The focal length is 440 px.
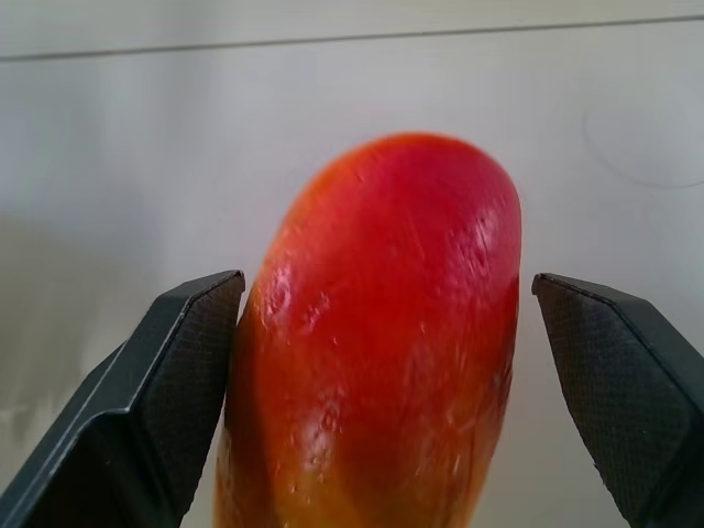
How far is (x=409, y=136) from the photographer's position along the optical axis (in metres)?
0.088

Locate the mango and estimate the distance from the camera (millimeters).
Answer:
(385, 341), 68 millimeters

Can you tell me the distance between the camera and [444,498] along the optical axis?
0.066 metres

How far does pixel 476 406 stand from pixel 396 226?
0.033 meters

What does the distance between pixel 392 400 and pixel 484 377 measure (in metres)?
0.018

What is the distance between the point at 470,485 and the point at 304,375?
0.106 feet

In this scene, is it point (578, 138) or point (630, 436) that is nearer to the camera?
point (630, 436)

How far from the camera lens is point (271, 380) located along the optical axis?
0.233ft

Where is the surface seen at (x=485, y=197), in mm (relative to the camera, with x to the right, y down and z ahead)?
(27, -13, 84)

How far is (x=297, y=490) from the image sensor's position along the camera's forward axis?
6.5 centimetres

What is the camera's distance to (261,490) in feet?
0.224

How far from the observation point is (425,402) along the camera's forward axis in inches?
2.61

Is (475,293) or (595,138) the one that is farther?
(595,138)

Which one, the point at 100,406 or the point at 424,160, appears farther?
the point at 424,160

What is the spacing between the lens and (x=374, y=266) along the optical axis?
0.239 ft

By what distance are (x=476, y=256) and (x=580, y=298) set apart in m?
0.021

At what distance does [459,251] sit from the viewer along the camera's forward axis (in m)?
0.076

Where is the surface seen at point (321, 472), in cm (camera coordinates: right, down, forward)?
(-0.4, 3.1, 6.4)
